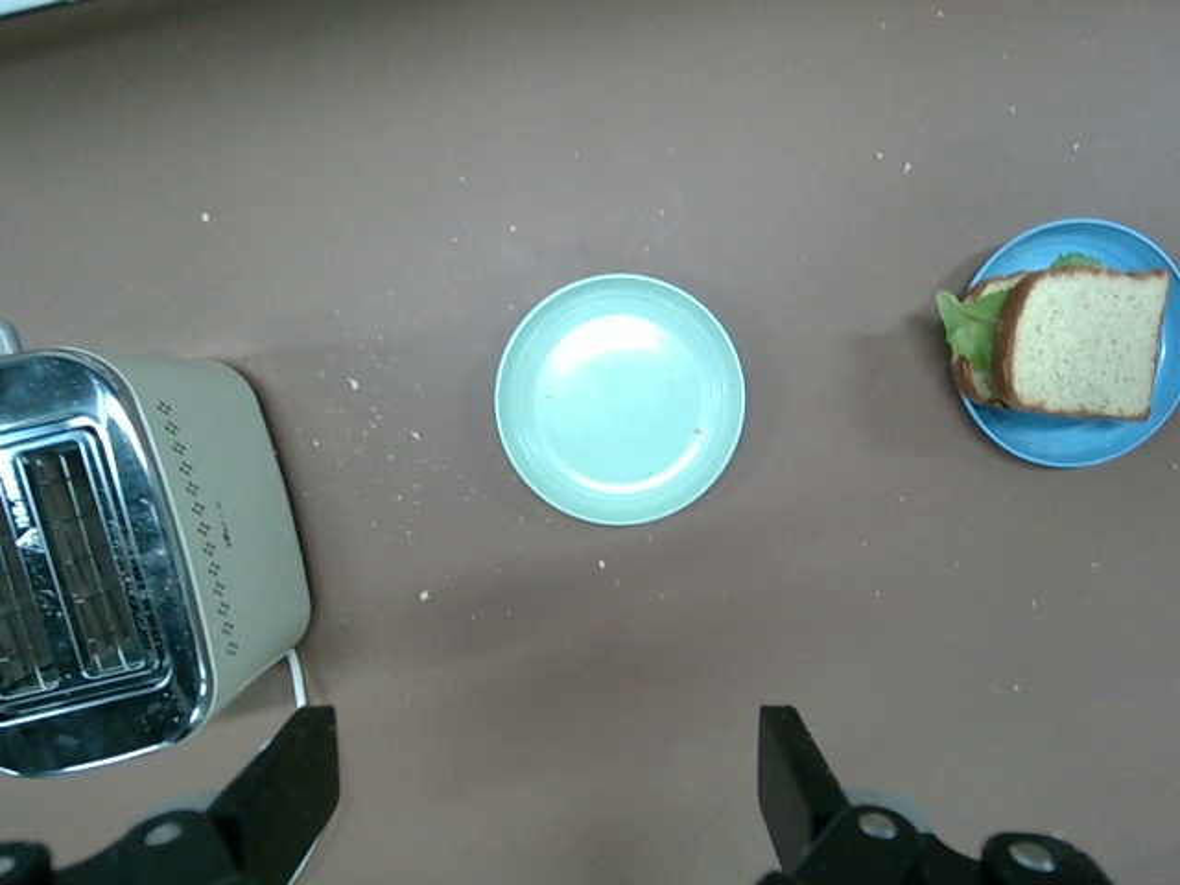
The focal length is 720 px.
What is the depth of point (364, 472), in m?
0.591
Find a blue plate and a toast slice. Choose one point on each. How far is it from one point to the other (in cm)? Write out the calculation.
Blue plate: pixel (1051, 441), depth ≈ 58.7 cm
Toast slice: pixel (1079, 330), depth ≈ 51.2 cm
Difference across the image ≈ 8.4 cm
Depth difference = 58.7 - 51.2 = 7.5 cm
Distance = √(difference across the image² + depth difference²) = √(8.4² + 7.5²) = 11.3 cm
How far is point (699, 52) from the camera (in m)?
0.566
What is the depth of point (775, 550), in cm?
60.4
